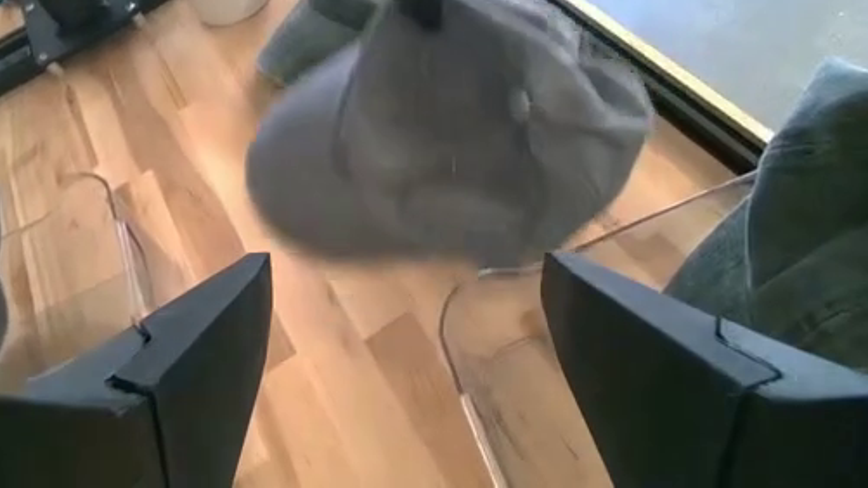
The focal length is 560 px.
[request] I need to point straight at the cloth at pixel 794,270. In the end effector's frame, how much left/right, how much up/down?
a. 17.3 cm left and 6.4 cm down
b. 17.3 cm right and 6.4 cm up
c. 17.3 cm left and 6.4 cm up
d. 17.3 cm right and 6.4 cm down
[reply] d.
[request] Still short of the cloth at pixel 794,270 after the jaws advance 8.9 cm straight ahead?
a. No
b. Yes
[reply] b.
